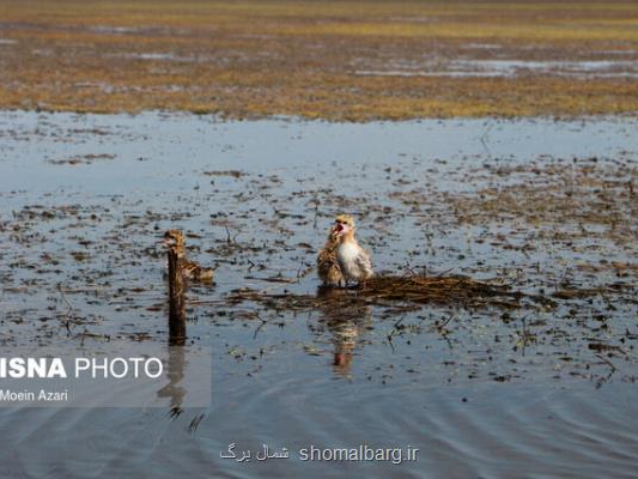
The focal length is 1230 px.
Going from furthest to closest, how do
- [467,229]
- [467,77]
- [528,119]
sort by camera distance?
[467,77], [528,119], [467,229]

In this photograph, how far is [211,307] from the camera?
15.2m

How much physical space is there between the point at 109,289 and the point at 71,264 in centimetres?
165

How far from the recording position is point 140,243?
18954 mm

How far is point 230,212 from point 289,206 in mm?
1310

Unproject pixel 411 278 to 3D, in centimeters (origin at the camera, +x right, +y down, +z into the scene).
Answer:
(119, 50, 1594)

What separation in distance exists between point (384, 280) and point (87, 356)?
4.56 meters

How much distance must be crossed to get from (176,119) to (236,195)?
43.4 ft

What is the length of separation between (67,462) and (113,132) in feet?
76.8

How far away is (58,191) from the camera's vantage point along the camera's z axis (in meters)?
23.7

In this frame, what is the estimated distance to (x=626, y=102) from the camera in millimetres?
43057

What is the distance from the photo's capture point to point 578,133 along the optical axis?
3456cm

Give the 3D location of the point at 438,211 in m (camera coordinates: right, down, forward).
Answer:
(2.17, -0.51, 22.30)

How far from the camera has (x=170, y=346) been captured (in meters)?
13.5

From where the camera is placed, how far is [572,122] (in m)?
37.3

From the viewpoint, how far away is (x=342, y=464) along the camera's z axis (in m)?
10.5

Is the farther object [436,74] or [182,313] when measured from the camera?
[436,74]

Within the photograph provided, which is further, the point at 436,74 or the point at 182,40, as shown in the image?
the point at 182,40

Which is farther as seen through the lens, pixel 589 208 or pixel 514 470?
pixel 589 208

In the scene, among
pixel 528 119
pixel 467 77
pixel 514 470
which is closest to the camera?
pixel 514 470

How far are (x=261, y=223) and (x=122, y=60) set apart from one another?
3722 cm

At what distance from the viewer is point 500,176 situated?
2664 cm

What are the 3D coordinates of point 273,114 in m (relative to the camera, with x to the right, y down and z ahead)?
(-1.39, -3.83, 37.72)
